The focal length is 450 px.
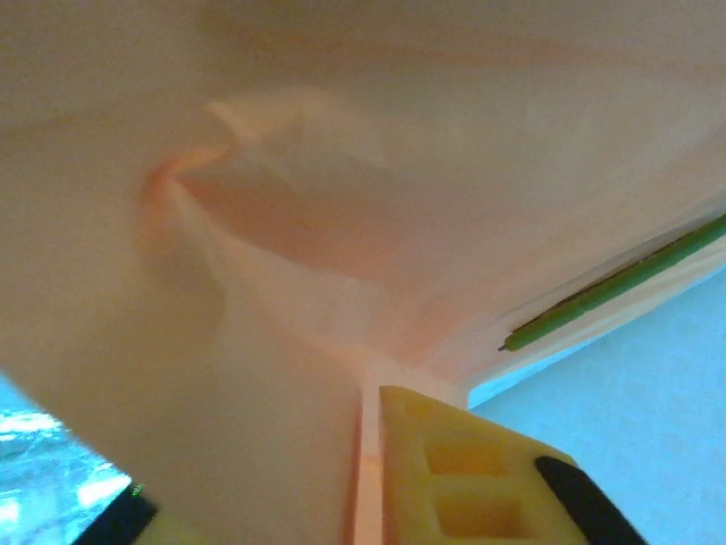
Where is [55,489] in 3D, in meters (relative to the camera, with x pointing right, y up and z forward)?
(-0.072, -0.052, 0.104)

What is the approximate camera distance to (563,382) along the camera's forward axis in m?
0.63

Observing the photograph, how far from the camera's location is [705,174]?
123 mm

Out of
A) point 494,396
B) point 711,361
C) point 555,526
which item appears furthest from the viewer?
point 494,396

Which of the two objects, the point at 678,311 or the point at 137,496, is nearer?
the point at 137,496

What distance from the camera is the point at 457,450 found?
7.2 cm

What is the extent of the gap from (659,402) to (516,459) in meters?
0.64

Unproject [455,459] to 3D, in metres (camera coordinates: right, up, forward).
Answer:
(0.015, -0.031, 0.072)

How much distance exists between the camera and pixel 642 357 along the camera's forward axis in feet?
1.92

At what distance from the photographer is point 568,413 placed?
618 millimetres

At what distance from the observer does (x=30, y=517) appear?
0.368 feet

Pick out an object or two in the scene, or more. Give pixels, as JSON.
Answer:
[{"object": "sheet", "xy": [340, 170]}]

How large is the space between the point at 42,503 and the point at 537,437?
64.6 centimetres

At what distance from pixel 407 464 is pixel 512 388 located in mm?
650

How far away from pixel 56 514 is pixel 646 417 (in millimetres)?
655

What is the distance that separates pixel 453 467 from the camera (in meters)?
0.07

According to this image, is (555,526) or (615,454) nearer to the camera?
(555,526)

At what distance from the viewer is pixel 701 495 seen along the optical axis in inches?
21.09
